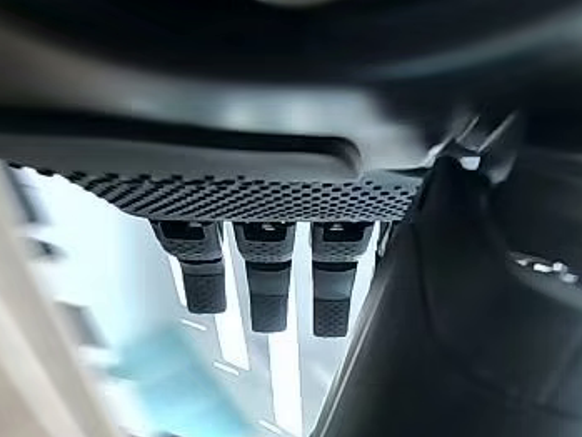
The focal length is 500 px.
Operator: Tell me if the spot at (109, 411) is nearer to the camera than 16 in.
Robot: yes
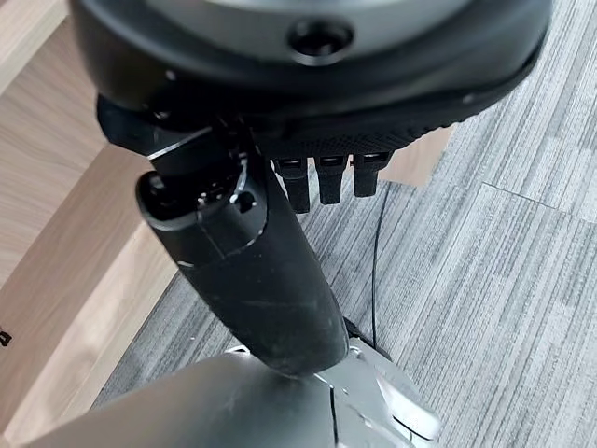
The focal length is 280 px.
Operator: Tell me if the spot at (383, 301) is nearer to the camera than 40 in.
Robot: yes
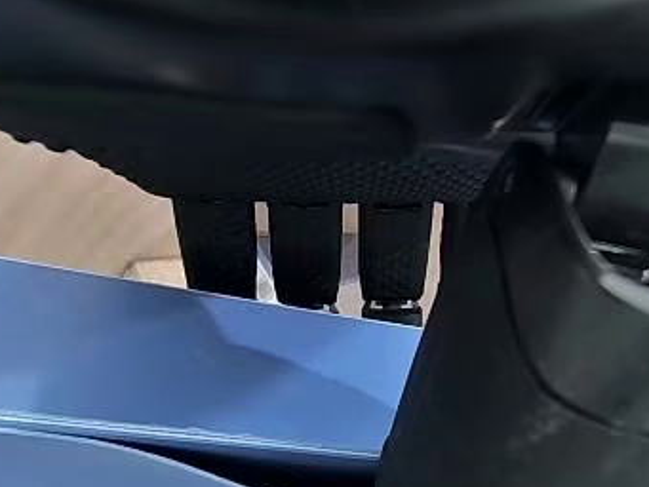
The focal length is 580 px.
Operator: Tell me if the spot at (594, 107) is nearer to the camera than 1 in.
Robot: no
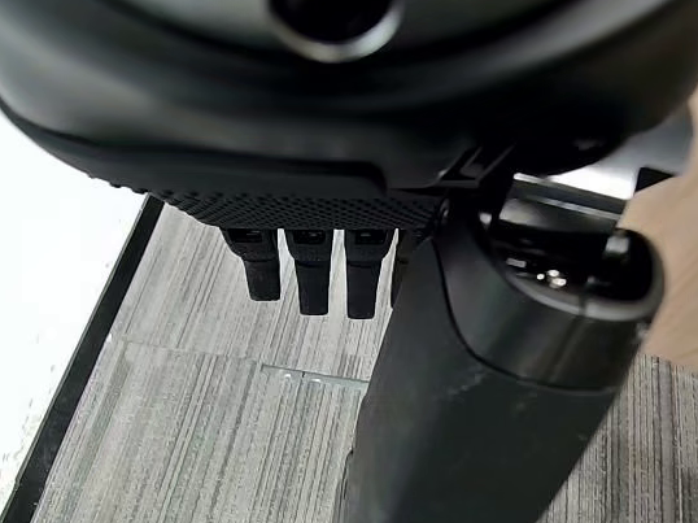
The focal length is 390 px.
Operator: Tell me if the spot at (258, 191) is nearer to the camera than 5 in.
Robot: yes
